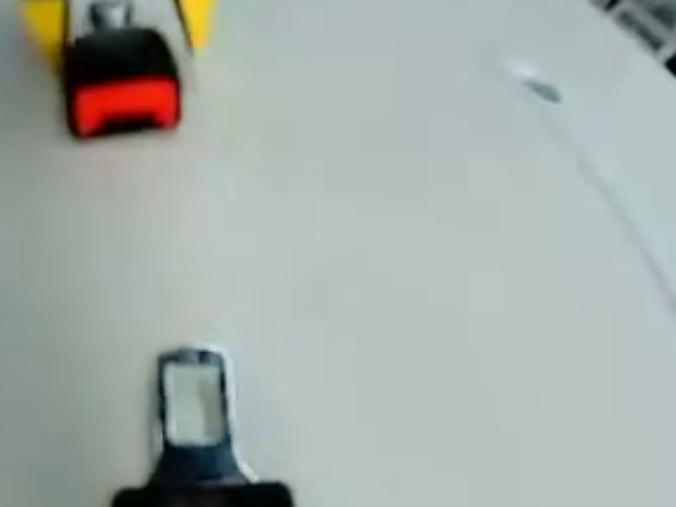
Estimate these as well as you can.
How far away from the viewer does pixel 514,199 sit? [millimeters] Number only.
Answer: 267
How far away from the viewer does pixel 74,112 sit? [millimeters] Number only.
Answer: 190
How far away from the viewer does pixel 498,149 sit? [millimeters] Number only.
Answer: 295
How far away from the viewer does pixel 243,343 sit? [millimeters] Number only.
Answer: 162
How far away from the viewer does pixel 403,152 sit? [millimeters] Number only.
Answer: 258
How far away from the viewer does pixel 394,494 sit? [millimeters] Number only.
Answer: 146
